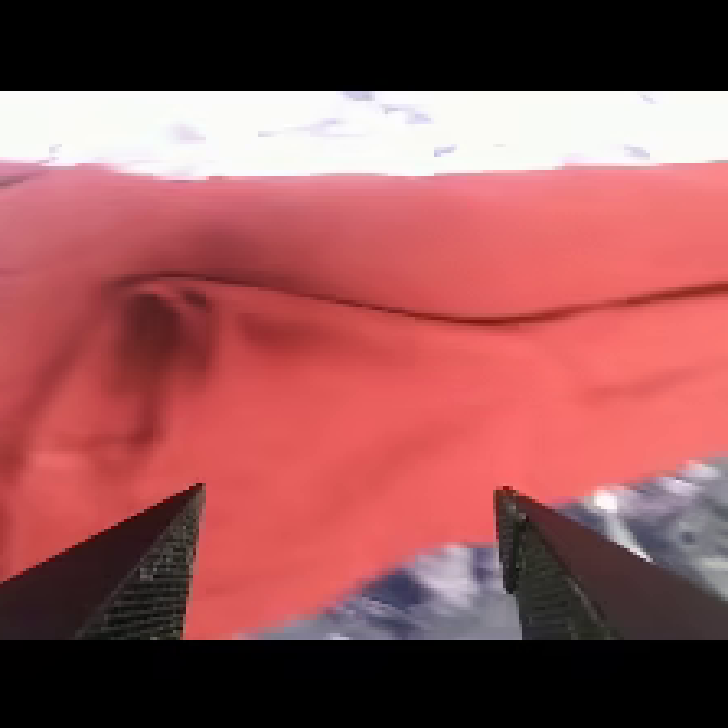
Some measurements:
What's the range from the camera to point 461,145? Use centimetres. 31.1 centimetres
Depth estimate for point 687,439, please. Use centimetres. 42.9 centimetres
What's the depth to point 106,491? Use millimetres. 287 millimetres
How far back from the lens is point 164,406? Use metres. 0.286 metres
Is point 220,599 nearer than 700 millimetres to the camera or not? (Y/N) Y
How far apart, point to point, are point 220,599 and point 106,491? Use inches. 3.0 inches
